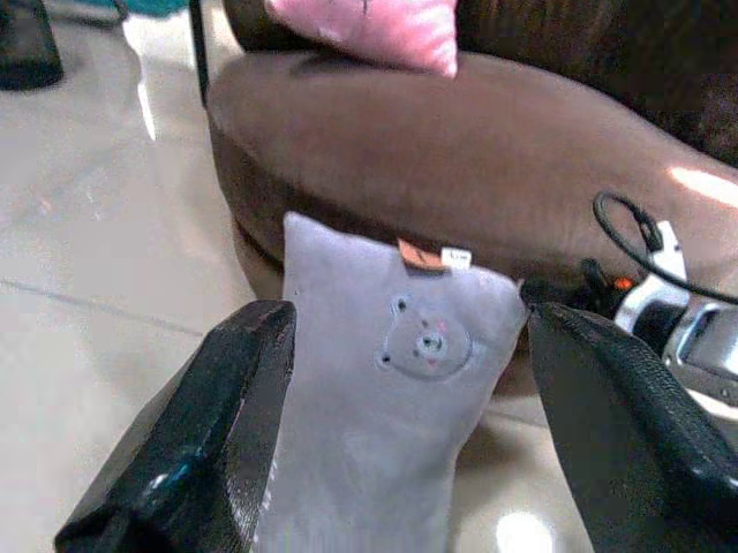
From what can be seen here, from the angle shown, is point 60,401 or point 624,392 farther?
point 60,401

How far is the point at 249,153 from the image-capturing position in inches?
22.45

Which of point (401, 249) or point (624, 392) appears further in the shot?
point (401, 249)

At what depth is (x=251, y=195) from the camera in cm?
61.1

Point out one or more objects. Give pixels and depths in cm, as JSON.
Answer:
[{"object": "pillow", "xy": [392, 392], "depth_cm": 45.0}]

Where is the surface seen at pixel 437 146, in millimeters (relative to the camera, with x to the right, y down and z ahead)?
(70, -144, 525)

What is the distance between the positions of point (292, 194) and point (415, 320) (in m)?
0.219

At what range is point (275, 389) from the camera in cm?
8.4

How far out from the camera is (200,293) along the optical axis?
850 millimetres

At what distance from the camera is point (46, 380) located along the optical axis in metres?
0.700

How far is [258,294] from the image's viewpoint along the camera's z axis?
81.0cm

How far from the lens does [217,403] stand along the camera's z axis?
0.205 feet

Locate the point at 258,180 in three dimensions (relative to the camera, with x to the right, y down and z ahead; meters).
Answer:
(-0.143, -0.118, 0.580)

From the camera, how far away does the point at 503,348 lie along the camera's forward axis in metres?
0.448

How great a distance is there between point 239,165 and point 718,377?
21.22 inches

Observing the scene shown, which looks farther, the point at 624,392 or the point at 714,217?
the point at 714,217

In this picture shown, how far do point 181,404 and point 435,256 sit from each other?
45.4cm

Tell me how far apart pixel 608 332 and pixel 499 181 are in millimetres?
447
